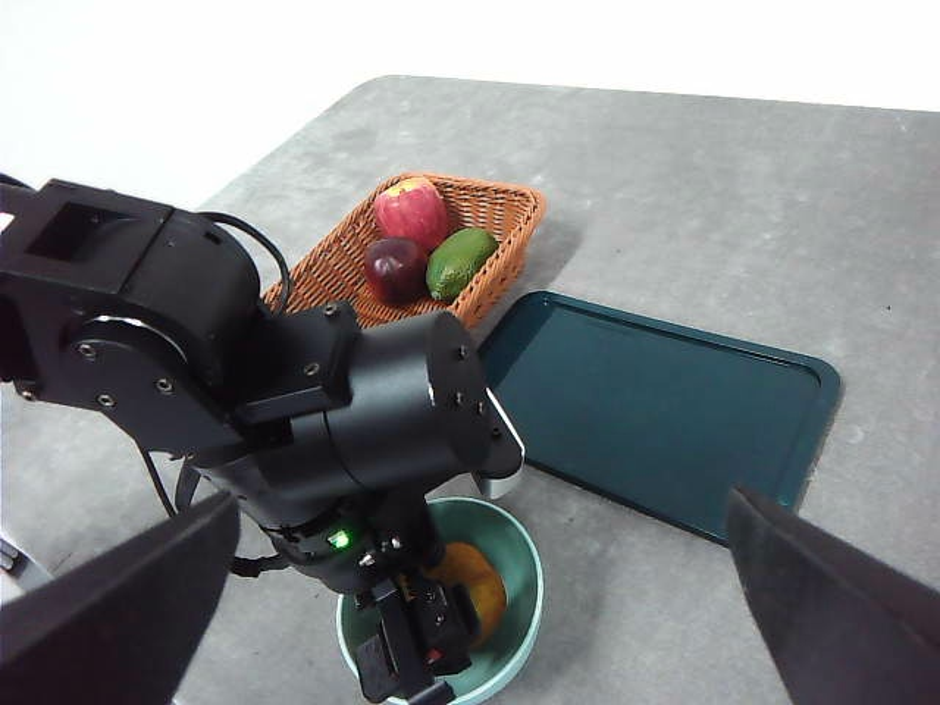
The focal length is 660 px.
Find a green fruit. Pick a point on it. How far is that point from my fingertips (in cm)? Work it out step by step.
Where the fingertips would meet: at (487, 509), depth ≈ 12.3 cm
Green fruit: at (460, 260), depth ≈ 57.9 cm
Forward = object depth − fingertip depth = 57.9 − 12.3 = 45.6 cm
Right of the fingertips ≈ -2.0 cm
Down from the fingertips ≈ -10.8 cm
Total distance = √(forward² + right² + down²) = √(45.6² + (-2.0)² + (-10.8)²) = 46.9 cm
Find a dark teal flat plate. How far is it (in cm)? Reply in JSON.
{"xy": [661, 417], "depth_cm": 48.3}
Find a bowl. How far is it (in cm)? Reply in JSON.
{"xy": [525, 566], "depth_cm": 38.9}
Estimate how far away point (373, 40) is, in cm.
100.9
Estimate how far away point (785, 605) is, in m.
0.10
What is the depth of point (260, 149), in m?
0.98
